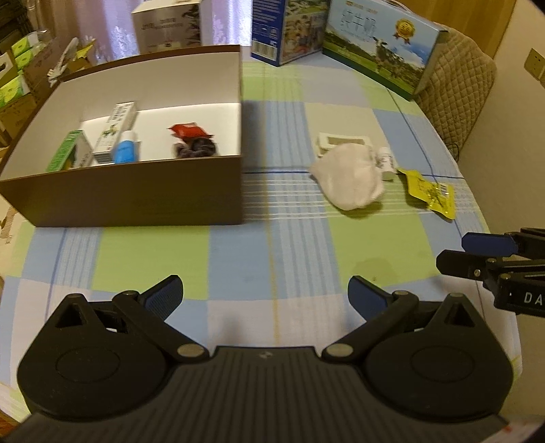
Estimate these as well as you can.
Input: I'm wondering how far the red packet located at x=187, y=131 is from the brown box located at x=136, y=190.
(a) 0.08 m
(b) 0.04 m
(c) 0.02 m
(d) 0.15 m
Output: (d)
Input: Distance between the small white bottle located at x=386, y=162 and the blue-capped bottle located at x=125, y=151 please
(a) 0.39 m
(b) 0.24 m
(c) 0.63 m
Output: (a)
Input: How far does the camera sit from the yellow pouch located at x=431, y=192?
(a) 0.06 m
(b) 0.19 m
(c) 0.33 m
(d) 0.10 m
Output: (c)
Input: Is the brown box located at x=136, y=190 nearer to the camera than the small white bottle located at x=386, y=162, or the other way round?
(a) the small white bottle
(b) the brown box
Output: (b)
